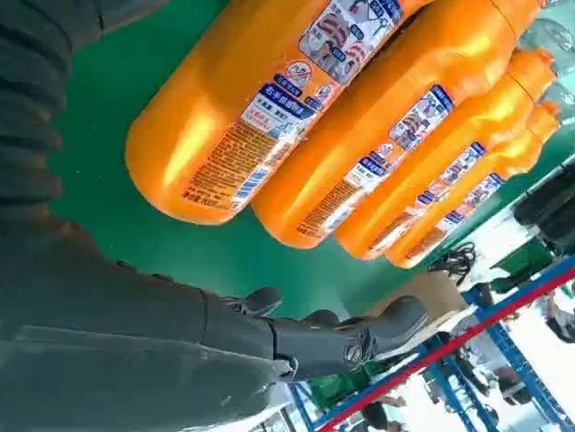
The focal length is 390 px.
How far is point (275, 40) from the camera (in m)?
0.192
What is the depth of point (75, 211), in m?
0.282
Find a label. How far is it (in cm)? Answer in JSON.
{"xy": [336, 47], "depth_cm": 20.4}
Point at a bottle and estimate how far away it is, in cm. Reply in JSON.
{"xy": [267, 69], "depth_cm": 19.8}
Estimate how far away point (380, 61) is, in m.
0.272
